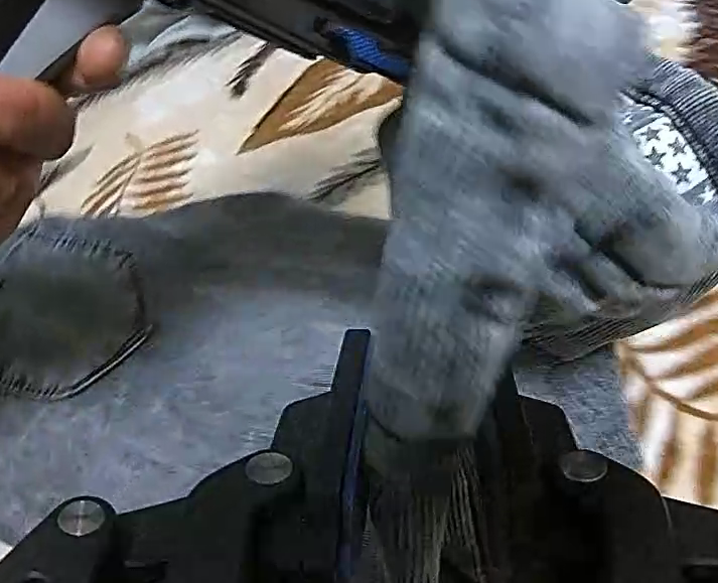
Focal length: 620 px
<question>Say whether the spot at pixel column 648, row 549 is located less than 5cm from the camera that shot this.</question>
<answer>No</answer>
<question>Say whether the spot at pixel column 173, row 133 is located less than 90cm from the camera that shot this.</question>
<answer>Yes</answer>
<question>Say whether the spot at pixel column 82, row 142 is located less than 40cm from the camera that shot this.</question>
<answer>No</answer>
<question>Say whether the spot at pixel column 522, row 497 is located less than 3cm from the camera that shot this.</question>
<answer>No</answer>
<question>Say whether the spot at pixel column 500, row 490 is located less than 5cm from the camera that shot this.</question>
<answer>No</answer>
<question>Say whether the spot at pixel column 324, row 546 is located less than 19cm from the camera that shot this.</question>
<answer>Yes</answer>
